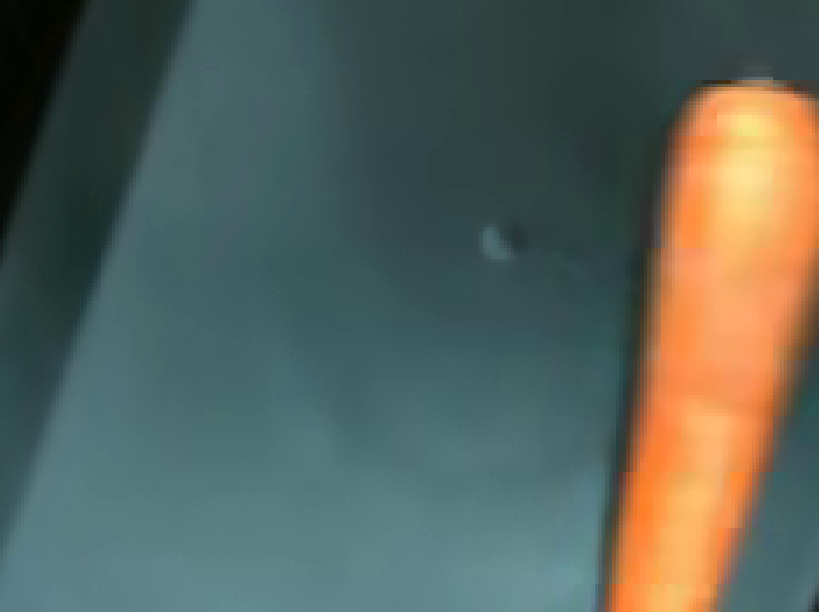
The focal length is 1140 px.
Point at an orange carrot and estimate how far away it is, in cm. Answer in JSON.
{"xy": [715, 403], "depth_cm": 20.9}
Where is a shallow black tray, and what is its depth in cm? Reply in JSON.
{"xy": [306, 215], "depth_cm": 20.3}
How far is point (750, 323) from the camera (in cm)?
20.7
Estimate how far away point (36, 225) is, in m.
0.197
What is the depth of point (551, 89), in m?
0.206
